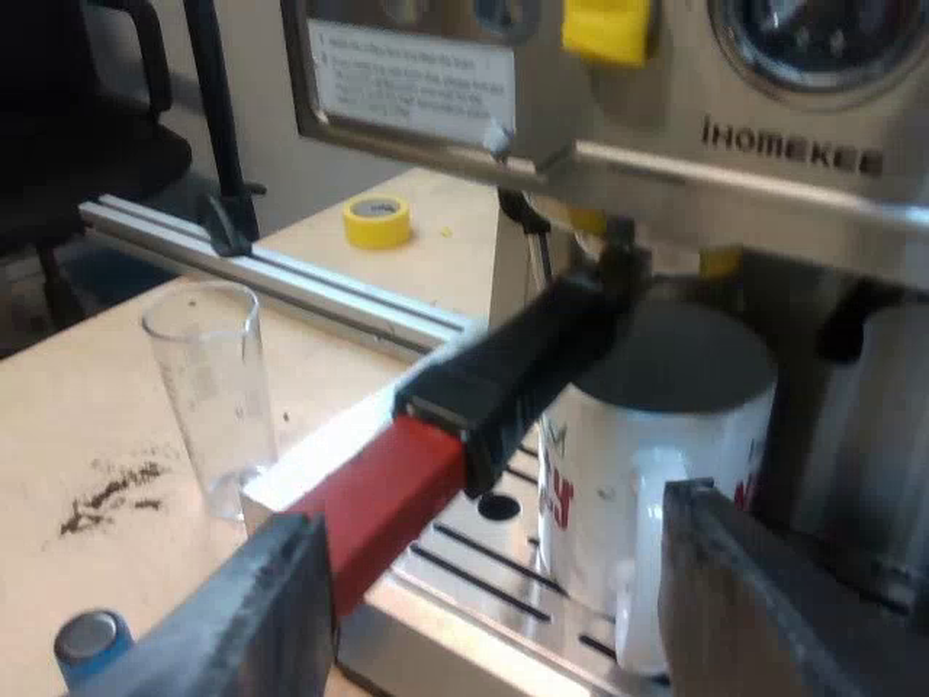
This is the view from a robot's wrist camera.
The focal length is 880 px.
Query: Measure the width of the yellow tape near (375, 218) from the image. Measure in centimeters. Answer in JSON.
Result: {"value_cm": 5.4}
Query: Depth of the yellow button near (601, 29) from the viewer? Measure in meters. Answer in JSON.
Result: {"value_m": 0.197}
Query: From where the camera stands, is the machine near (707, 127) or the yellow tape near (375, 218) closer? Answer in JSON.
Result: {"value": "machine"}
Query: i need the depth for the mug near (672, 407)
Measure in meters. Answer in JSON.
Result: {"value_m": 0.284}
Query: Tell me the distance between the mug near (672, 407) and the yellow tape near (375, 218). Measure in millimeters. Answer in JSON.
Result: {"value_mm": 491}
